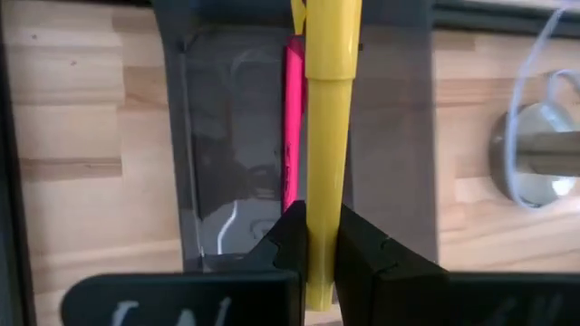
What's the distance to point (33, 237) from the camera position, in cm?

Approx. 17.5 cm

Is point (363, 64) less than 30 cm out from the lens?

Yes

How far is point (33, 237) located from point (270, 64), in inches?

Approx. 7.4 in

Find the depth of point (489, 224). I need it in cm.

Approx. 28.6 cm

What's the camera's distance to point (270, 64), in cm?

Approx. 21.5 cm

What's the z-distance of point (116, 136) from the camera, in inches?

Approx. 7.4 in

